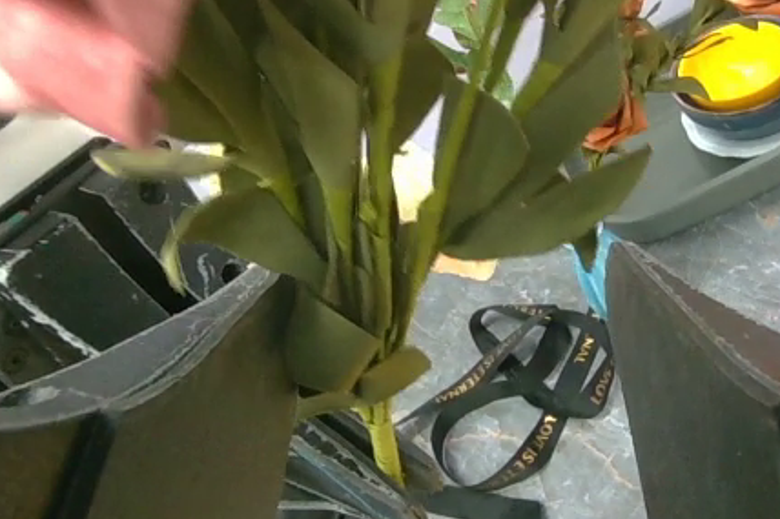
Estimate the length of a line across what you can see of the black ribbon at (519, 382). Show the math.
Actual span ≈ 20.5 cm
Edge pixels: (451, 516), (558, 308)
Apparent span = √((558 − 451)² + (516 − 308)²) = 234 px
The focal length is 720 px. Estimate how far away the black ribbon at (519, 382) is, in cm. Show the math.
Distance from the camera = focal length × actual span ÷ apparent span = 720 × 20.5 ÷ 234 = 63.1 cm
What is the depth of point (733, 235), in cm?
66.3
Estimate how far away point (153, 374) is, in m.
0.082
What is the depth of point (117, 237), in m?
0.181
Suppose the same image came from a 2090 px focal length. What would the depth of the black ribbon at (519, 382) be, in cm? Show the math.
Distance from the camera = focal length × actual span ÷ apparent span = 2090 × 20.5 ÷ 234 = 183.1 cm
